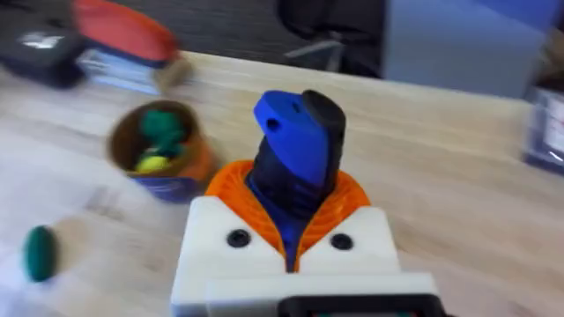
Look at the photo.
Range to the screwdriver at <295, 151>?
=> 161 mm
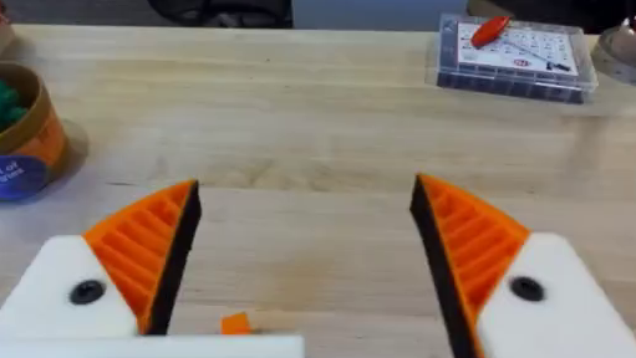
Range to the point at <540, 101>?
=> 602 mm
